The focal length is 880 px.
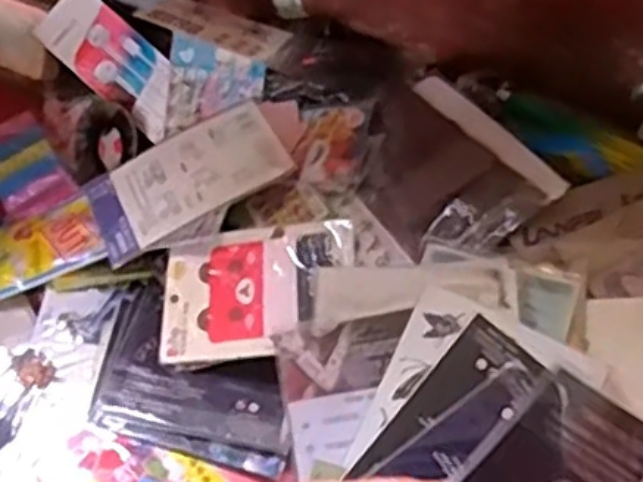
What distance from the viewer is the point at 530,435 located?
25.9cm

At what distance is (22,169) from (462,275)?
507 mm

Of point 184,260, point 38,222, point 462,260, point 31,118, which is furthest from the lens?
point 31,118

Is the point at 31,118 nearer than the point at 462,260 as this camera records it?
No

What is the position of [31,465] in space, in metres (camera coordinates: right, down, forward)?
(-0.238, 0.184, 0.735)

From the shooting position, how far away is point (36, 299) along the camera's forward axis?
0.860 metres

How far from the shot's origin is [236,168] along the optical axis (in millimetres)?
867

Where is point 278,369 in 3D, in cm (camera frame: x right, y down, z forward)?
(-3.7, 11.2, 76.9)

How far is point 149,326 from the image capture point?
2.719 feet

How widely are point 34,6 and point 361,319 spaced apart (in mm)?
544

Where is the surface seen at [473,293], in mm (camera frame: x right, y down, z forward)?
(123, 42, 714)

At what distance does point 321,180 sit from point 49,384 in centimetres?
31.2

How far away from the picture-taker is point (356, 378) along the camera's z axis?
74.3 centimetres

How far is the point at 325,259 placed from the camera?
31.23 inches

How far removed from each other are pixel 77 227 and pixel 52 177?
3.74 inches

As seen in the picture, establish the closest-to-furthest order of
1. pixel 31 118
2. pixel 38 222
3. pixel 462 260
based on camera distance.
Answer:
pixel 462 260 → pixel 38 222 → pixel 31 118

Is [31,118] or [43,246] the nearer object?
[43,246]

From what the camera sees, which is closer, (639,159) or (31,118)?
(639,159)

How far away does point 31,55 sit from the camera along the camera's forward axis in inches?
40.49

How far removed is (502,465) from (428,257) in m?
0.501

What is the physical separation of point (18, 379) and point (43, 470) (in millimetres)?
102

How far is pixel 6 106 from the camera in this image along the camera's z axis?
3.573ft

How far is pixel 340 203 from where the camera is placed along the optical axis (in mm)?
845
